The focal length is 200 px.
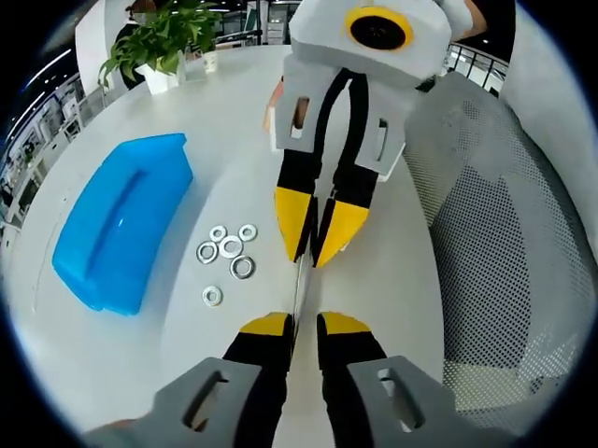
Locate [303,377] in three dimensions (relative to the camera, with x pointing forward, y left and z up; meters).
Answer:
(0.099, 0.000, -0.098)

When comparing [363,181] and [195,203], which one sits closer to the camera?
[363,181]

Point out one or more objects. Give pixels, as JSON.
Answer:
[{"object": "mesh chair", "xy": [486, 233]}, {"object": "blue container", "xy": [117, 224]}]

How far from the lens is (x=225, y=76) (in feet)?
1.419

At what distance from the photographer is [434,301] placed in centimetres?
13.0

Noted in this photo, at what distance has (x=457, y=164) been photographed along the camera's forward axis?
0.610 feet

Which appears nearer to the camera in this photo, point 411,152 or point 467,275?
point 467,275

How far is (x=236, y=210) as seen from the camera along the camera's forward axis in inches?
6.59

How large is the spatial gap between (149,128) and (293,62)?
0.354 metres

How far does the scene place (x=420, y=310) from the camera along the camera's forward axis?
126 millimetres

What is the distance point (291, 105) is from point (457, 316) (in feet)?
0.722

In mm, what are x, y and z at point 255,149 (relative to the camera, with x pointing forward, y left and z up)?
(217, 56, 89)

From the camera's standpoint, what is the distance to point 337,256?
5.90 inches

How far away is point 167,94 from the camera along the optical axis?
1.232 ft

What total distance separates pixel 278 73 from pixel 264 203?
0.490m

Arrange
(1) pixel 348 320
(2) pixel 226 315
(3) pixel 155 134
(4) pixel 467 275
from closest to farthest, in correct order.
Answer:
(1) pixel 348 320 → (2) pixel 226 315 → (4) pixel 467 275 → (3) pixel 155 134

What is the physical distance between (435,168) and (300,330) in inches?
9.85

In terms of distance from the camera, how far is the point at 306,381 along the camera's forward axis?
9.8 cm
